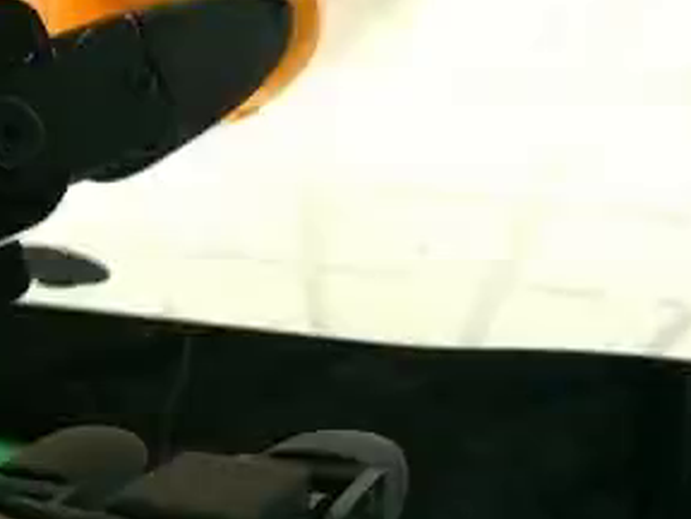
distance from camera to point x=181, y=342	0.853 meters
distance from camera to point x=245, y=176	0.355 meters
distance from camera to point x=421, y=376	0.857 meters
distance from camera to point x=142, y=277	0.471 meters
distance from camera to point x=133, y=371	0.840 meters
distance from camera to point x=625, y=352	0.501 meters
